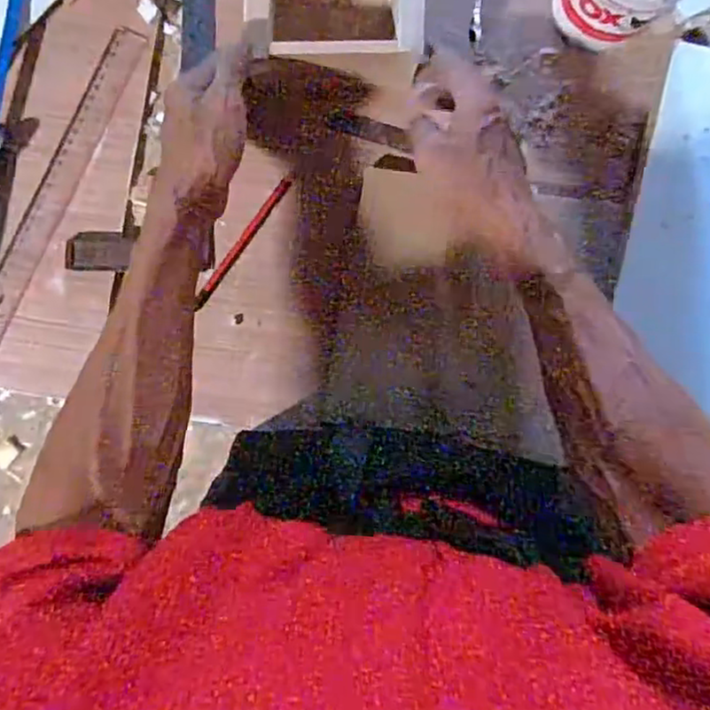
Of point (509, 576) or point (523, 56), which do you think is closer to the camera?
point (509, 576)

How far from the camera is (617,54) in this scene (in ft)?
1.663

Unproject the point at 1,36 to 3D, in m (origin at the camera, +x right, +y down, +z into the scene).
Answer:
(-0.288, -0.259, 0.490)

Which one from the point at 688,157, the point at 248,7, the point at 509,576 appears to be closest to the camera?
the point at 509,576

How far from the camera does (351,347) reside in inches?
19.87

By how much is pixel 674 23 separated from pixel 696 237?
0.189 m

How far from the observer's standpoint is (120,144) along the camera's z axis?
0.521 m

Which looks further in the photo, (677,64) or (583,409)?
(677,64)

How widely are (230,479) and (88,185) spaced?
0.264m

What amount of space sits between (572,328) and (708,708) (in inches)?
7.04

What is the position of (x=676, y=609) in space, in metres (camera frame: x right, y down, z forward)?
(0.142, 0.108, 0.321)

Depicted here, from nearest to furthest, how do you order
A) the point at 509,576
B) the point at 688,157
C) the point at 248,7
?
the point at 509,576 → the point at 248,7 → the point at 688,157

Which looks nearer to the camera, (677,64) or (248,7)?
(248,7)

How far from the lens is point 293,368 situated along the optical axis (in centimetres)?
53.7

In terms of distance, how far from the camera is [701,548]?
32.1 cm

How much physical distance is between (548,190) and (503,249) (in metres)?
0.137

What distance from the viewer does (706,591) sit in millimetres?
314

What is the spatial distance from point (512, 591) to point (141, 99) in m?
0.444

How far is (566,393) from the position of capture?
0.386 meters

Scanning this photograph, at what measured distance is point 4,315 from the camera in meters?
0.531

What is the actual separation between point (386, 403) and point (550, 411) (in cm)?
12.3

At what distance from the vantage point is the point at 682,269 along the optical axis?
490 mm

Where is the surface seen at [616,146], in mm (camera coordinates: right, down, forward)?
(210, -170, 516)
